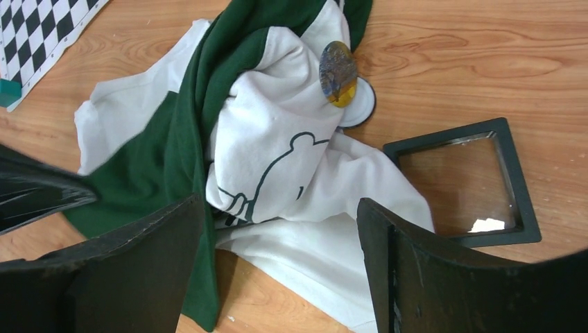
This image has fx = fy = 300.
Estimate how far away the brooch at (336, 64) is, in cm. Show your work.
Actual size ≈ 4.3 cm
Opposite edges: (332, 42), (344, 106)
Size in pixels = √((344 - 332)² + (106 - 42)²) = 65 px
Depth = focal length · actual size / size in pixels = 300 · 4.3 / 65 = 19.8 cm
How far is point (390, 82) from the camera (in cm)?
21.4
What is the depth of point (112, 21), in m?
0.382
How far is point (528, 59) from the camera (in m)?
0.179
